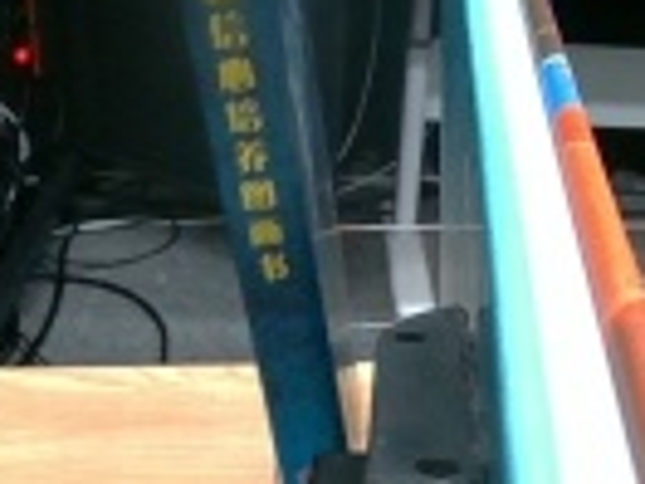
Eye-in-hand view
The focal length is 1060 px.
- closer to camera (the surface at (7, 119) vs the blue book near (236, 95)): The blue book near (236, 95).
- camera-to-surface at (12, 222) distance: 1747 mm.
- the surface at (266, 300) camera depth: 123 mm.
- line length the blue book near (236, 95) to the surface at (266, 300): 23 mm.
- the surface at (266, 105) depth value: 117 mm.
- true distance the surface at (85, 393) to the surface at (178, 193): 1541 mm.
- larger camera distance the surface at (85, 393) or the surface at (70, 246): The surface at (70, 246).
